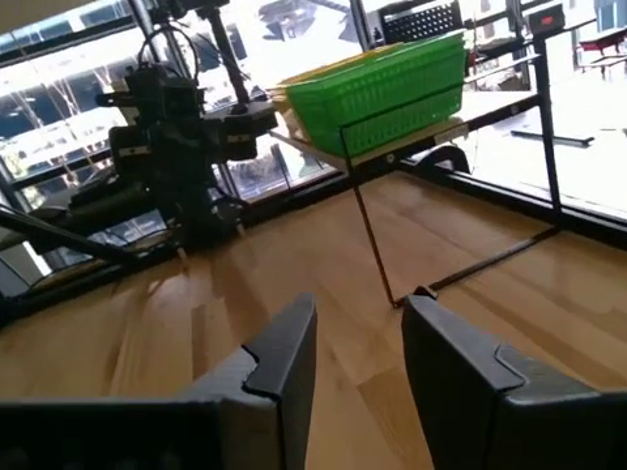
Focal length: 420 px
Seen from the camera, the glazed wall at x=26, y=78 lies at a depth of 282.8 centimeters.
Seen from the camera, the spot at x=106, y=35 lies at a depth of 287.5 centimeters.
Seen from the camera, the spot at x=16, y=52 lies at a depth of 277.7 centimeters.
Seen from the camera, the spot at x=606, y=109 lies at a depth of 330.2 centimeters.
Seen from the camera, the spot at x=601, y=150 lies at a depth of 273.9 centimeters.
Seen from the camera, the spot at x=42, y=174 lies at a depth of 301.7 centimeters.
